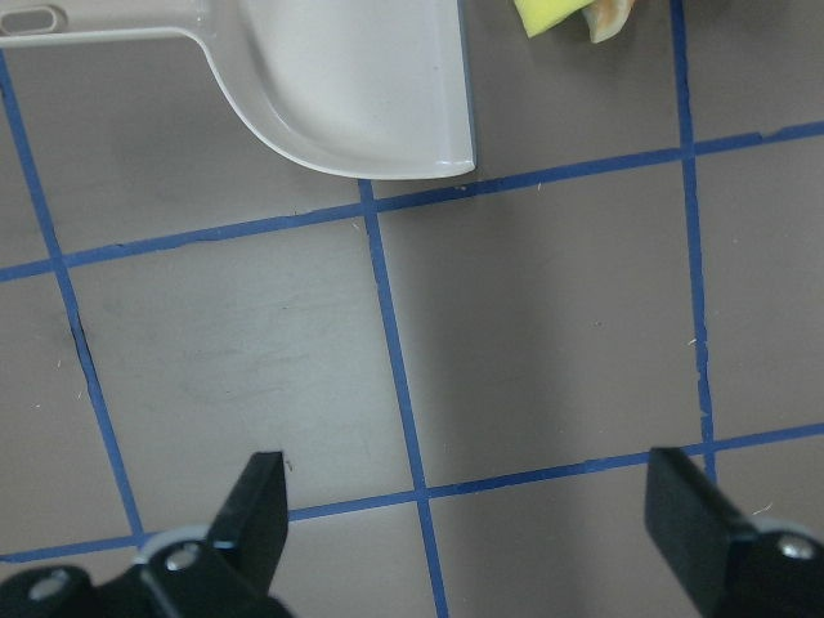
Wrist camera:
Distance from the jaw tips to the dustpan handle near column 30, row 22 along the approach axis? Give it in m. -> 0.213m
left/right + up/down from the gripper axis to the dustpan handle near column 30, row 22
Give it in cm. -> left 24.0cm / up 16.0cm
